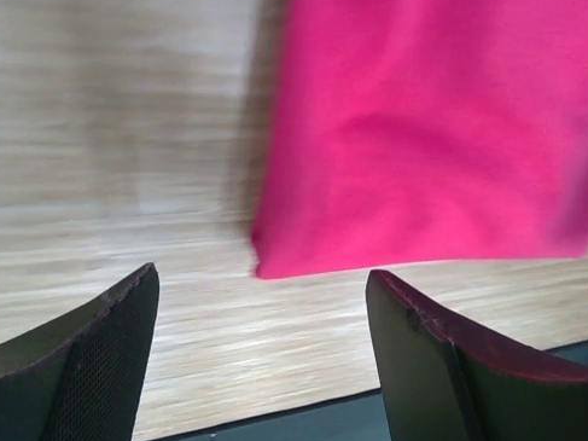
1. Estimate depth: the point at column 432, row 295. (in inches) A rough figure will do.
Approximately 10 inches
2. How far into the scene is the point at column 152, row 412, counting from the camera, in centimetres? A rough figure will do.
Approximately 22 centimetres
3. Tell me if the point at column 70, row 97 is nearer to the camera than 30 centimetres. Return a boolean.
True
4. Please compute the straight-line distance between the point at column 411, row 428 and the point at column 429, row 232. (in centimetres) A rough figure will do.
Approximately 11 centimetres
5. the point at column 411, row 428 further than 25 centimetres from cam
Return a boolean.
False
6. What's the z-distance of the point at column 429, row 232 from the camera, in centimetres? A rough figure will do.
Approximately 20 centimetres
